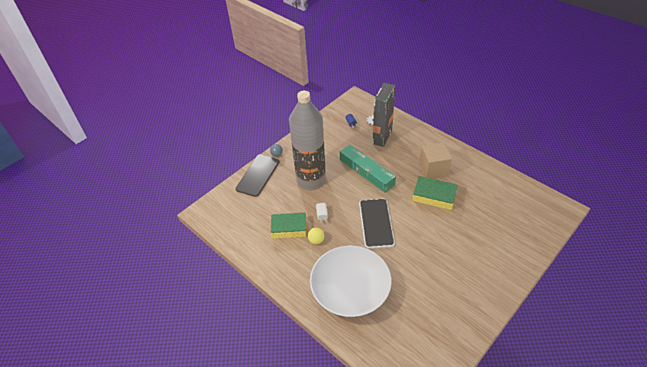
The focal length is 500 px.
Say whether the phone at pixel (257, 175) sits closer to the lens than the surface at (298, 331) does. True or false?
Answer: True.
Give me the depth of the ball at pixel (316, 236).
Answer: It's roughly 4.2 ft from the lens.
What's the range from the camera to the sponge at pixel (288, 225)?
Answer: I'd say 4.4 ft.
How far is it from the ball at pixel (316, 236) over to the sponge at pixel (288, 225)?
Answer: I get 0.3 ft.
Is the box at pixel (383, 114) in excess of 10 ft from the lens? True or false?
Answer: False.
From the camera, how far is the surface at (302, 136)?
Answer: It's about 4.2 ft away.
